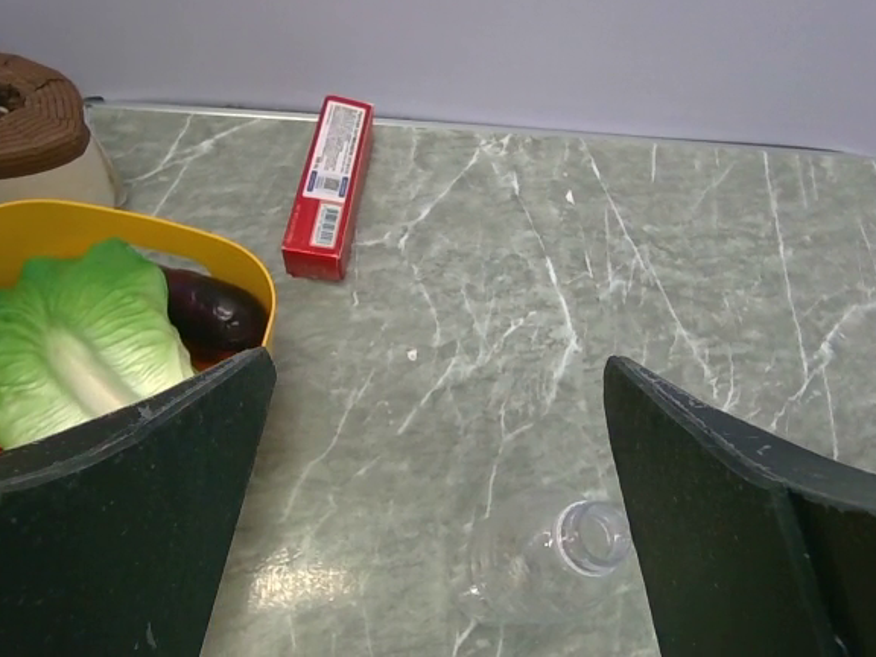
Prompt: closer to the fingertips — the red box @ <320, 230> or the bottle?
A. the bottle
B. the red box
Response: A

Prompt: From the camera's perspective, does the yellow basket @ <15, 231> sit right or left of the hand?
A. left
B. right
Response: A

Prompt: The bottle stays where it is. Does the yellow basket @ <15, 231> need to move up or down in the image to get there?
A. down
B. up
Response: A

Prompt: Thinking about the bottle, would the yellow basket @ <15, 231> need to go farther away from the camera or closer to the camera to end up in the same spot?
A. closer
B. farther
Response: A

